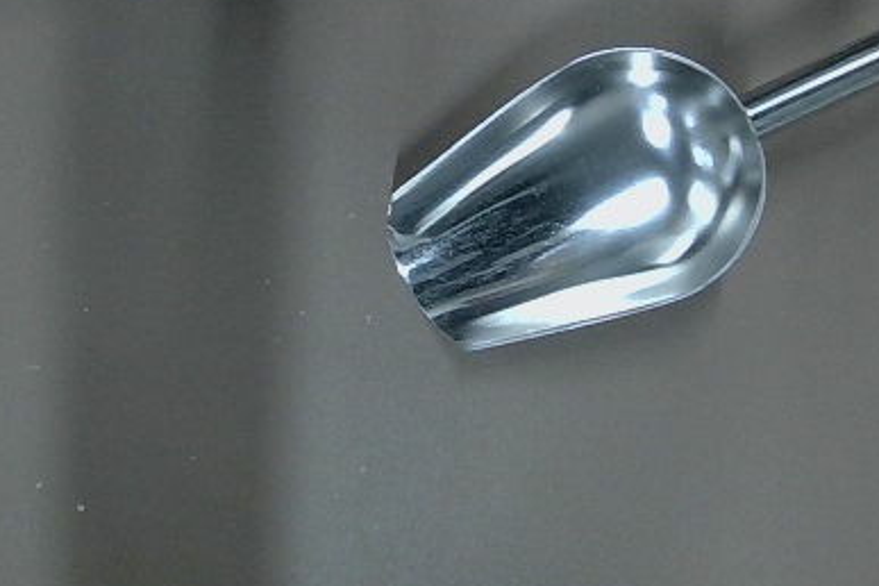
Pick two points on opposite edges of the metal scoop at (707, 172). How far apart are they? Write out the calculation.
Real span ~ 8.1 cm
Edge pixels: (675, 54), (733, 265)
Span in the image = sqrt((733 - 675)**2 + (265 - 54)**2) = 219 px
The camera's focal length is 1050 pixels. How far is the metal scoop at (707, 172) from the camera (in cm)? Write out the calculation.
Distance = focal length * real span / span in the image = 1050 * 8.1 / 219 = 38.8 cm
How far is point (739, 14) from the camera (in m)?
0.424
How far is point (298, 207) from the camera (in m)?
0.428
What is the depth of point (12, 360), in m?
0.431
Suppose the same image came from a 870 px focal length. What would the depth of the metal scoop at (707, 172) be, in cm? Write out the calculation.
Distance = focal length * real span / span in the image = 870 * 8.1 / 219 = 32.2 cm
